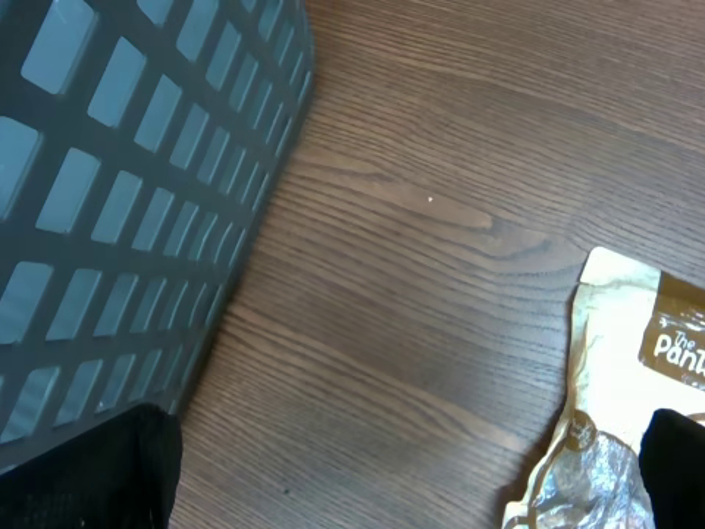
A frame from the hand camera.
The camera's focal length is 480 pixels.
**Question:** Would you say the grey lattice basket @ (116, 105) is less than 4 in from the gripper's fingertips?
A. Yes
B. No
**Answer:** B

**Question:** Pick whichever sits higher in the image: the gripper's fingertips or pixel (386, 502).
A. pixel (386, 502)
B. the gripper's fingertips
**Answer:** B

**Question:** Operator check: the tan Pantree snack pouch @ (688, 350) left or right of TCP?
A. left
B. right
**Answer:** B

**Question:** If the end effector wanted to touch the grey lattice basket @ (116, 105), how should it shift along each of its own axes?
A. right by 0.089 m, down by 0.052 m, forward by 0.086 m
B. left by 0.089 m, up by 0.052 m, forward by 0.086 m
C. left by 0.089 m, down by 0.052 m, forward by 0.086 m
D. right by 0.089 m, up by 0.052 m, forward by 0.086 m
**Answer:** B

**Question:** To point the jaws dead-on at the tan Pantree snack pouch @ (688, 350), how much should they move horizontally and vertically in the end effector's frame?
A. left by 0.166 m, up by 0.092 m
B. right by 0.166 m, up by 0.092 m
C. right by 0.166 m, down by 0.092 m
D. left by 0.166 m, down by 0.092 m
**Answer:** C

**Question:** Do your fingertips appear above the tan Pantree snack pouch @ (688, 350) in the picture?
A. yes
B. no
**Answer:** B

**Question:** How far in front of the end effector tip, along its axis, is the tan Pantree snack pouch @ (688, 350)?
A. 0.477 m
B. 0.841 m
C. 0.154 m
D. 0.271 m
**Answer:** C

